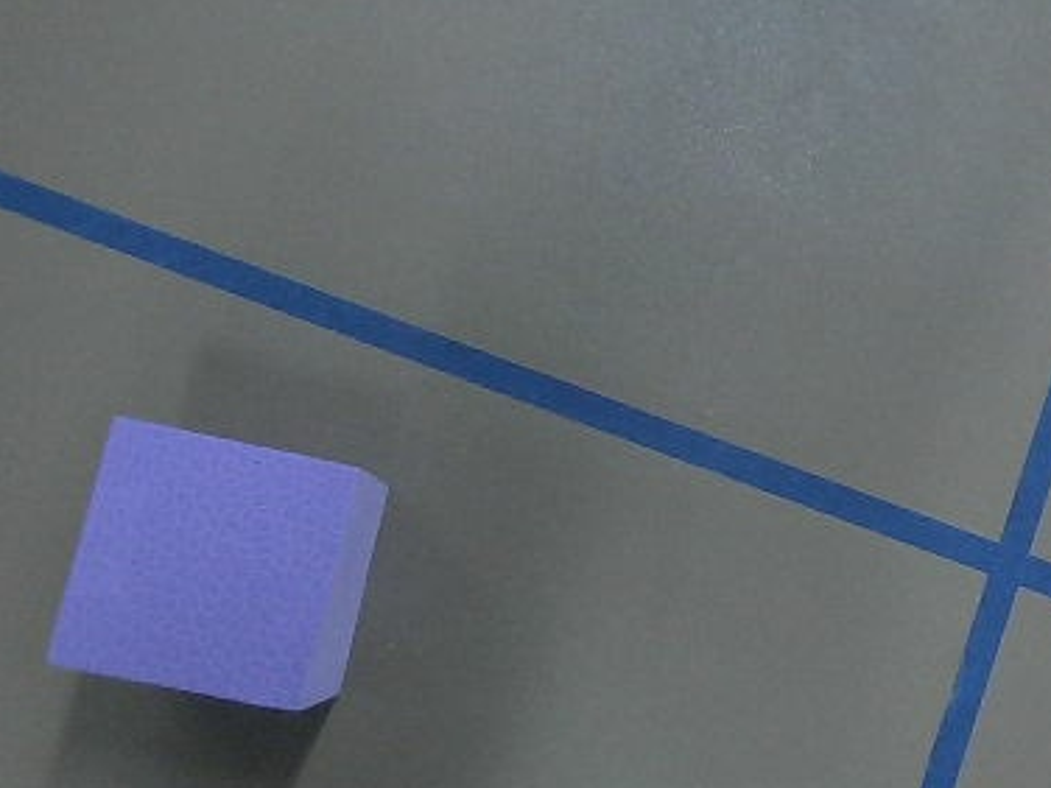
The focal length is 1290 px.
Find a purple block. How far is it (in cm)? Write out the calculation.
Pixel: (222, 557)
Edge pixels: (192, 692), (247, 444)
Size in the image = sqrt((247 - 192)^2 + (692 - 444)^2) = 254 px
True size: about 6.0 cm
Depth = focal length * true size / size in the image = 1290 * 6.0 / 254 = 30.5 cm
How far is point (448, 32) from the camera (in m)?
0.399
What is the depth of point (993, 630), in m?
0.394
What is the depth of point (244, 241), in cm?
38.3
